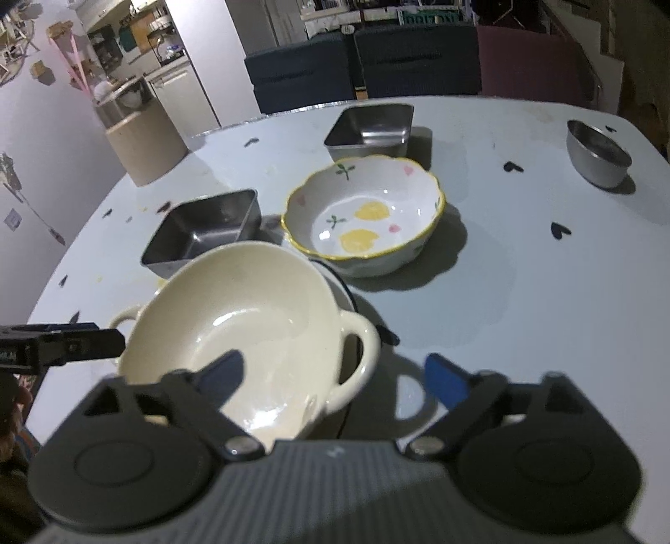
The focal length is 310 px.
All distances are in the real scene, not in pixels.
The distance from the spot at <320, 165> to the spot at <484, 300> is 11.2 inches.
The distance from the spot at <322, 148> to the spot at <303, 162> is 1.6 inches.
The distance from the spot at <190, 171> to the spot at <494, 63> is 61.9 inches.
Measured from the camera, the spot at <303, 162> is 16.4 inches away.
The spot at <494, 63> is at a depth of 45.0 inches.
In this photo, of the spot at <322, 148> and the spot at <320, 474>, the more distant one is the spot at <322, 148>.
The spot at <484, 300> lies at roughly 9.2 inches from the camera.
